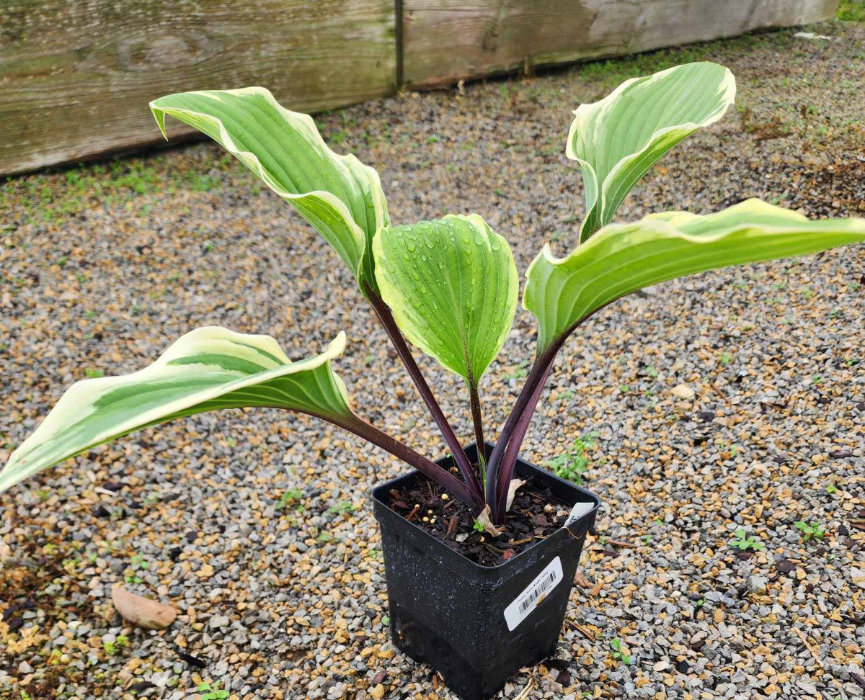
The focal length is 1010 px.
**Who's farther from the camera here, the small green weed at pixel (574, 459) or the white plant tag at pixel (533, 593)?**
the small green weed

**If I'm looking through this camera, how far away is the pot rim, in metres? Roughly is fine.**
0.63 m

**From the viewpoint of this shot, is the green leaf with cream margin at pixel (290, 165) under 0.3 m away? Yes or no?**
no

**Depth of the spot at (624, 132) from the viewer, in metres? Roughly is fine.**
0.70 m

